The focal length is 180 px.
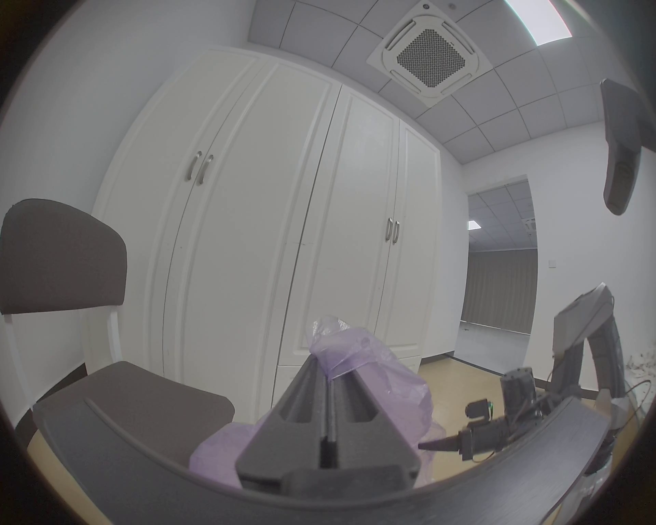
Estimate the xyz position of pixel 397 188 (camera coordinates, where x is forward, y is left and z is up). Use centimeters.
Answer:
(79.5, -34.2, 36.5)

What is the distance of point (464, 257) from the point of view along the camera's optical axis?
2.070m

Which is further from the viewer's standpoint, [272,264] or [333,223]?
[333,223]

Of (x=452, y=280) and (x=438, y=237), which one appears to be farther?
(x=452, y=280)

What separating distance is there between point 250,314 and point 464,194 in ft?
10.091

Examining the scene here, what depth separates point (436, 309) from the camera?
177.5 centimetres

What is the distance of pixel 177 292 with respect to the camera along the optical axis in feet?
1.453

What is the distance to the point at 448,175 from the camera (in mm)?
1970

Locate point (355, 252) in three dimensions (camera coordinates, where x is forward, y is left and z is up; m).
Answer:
(0.693, -0.108, 0.043)

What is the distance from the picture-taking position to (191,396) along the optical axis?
11.39 inches

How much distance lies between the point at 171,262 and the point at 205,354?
12.40 inches

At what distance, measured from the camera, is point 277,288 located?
573 mm

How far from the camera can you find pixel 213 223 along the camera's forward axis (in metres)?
0.490

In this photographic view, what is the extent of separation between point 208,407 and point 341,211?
732mm

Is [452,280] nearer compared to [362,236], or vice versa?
[362,236]

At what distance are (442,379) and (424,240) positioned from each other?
1491mm

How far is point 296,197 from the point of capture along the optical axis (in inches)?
23.59

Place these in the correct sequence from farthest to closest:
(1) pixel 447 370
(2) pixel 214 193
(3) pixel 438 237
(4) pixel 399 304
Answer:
1. (1) pixel 447 370
2. (3) pixel 438 237
3. (4) pixel 399 304
4. (2) pixel 214 193

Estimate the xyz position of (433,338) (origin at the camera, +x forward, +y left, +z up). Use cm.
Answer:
(176.0, -121.2, -86.4)

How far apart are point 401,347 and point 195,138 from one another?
125.4cm

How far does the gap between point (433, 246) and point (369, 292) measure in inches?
20.06

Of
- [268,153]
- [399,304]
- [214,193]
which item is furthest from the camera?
[399,304]

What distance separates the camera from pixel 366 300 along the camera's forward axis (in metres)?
0.715
